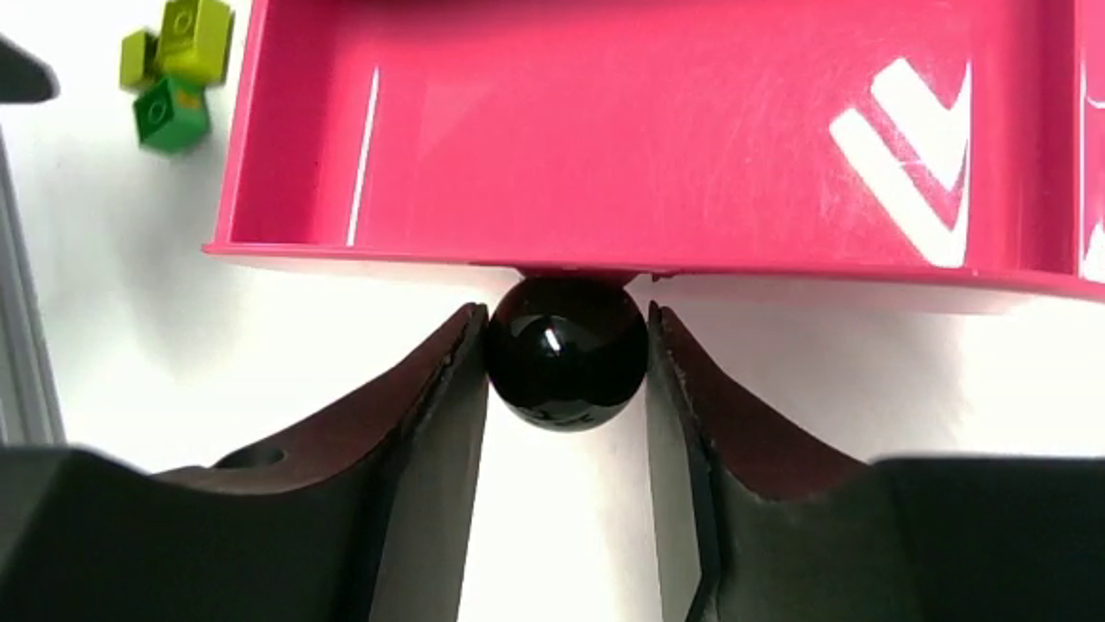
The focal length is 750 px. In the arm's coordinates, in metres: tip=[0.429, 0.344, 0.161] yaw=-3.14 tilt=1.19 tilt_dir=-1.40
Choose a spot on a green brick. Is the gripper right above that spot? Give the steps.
Green brick: pixel (172, 111)
Going straight down, the gripper lands at: (570, 324)
Offset right in the image ≈ -0.303 m
Offset up in the image ≈ 0.152 m
Image right, in the arm's axes = (cos(yaw), sin(yaw)) = (cos(-3.14), sin(-3.14)) = (-1.000, -0.002)
Image up, in the arm's axes = (-sin(yaw), cos(yaw)) = (0.002, -1.000)
Move = offset right * image right + offset up * image up = -0.303 * (-1.000, -0.002) + 0.152 * (0.002, -1.000) = (0.303, -0.151) m
Target = tip + move = (0.429, 0.344) + (0.303, -0.151) = (0.732, 0.193) m
Length of the move = sqrt(0.303^2 + (-0.151)^2) = 0.339 m
Lined up (within 0.02 m)? 0.339 >= 0.02, so no
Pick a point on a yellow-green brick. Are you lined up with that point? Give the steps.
Yellow-green brick: pixel (137, 54)
Going straight down, the gripper lands at: (570, 324)
Offset right in the image ≈ -0.323 m
Offset up in the image ≈ 0.186 m
Image right, in the arm's axes = (cos(yaw), sin(yaw)) = (cos(-3.14), sin(-3.14)) = (-1.000, -0.002)
Image up, in the arm's axes = (-sin(yaw), cos(yaw)) = (0.002, -1.000)
Move = offset right * image right + offset up * image up = -0.323 * (-1.000, -0.002) + 0.186 * (0.002, -1.000) = (0.323, -0.185) m
Target = tip + move = (0.429, 0.344) + (0.323, -0.185) = (0.752, 0.159) m
Length of the move = sqrt(0.323^2 + (-0.185)^2) = 0.372 m
Lined up (within 0.02 m)? 0.372 >= 0.02, so no
